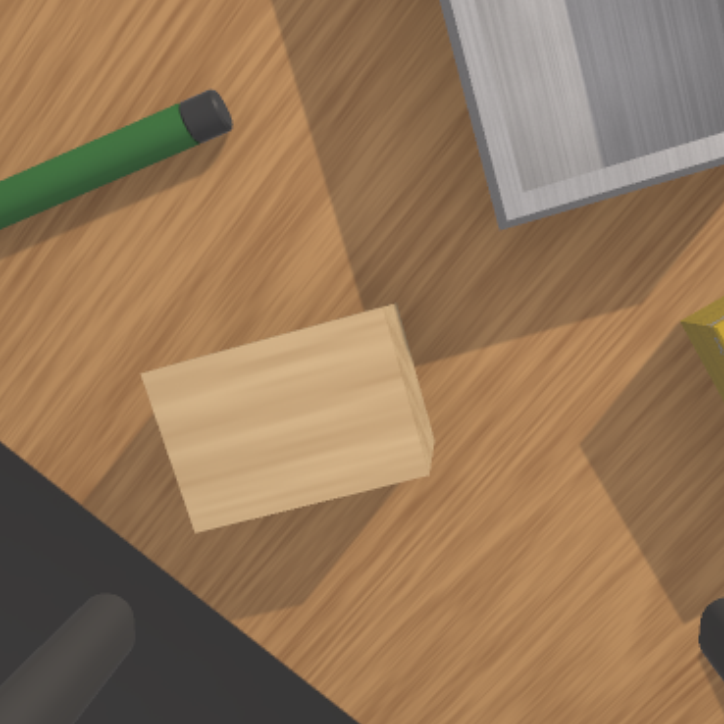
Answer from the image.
the marker at (79, 171)/the block at (293, 418) closer to camera: The block
estimated depth of the tray at (615, 12): 226 mm
the surface at (422, 473) depth (from camera): 211 mm
distance camera to the surface at (538, 340): 246 mm
line length the surface at (538, 340) to the block at (293, 418): 100 mm
camera depth of the surface at (607, 203): 236 mm
the surface at (61, 51) depth estimate: 261 mm
